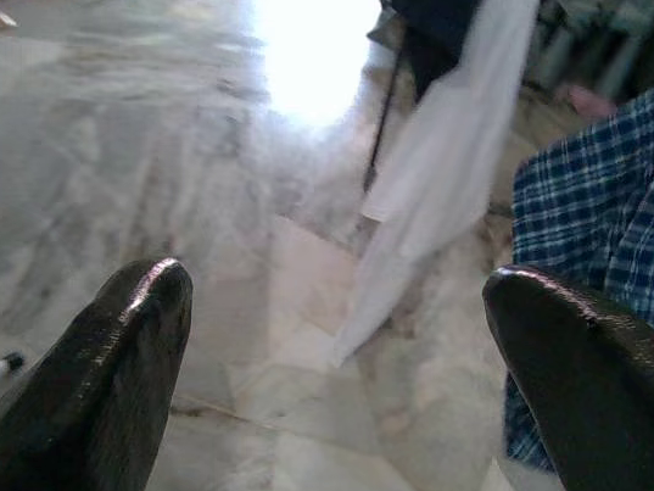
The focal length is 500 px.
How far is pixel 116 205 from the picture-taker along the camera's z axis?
112.0cm

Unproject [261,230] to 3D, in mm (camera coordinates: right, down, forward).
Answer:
(-152, -33, 1133)

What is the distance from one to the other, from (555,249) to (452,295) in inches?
27.59

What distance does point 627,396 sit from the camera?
6.5 centimetres

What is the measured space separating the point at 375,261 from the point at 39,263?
2.271ft

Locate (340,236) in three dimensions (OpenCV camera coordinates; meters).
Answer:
(0.031, -0.019, 1.159)

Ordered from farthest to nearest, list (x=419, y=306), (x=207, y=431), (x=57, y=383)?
1. (x=419, y=306)
2. (x=207, y=431)
3. (x=57, y=383)

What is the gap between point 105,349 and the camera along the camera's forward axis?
2.53 inches

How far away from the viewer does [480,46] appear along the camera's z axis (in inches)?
18.53

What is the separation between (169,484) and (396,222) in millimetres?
539

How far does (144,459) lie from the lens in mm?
76

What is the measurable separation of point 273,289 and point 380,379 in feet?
0.94

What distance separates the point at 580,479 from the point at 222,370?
2.824ft

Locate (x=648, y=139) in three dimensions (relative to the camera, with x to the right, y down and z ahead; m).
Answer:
(0.228, -0.075, 0.353)

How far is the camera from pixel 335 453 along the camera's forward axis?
81.6cm

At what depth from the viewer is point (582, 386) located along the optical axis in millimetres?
74

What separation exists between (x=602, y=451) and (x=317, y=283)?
3.222 ft

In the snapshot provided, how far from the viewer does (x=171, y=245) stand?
1060mm

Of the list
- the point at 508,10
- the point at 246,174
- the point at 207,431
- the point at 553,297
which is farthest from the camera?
the point at 246,174

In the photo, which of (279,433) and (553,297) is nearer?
(553,297)

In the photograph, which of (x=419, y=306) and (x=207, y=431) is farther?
(x=419, y=306)

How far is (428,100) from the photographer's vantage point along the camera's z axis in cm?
53.6

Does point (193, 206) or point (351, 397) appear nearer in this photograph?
point (351, 397)
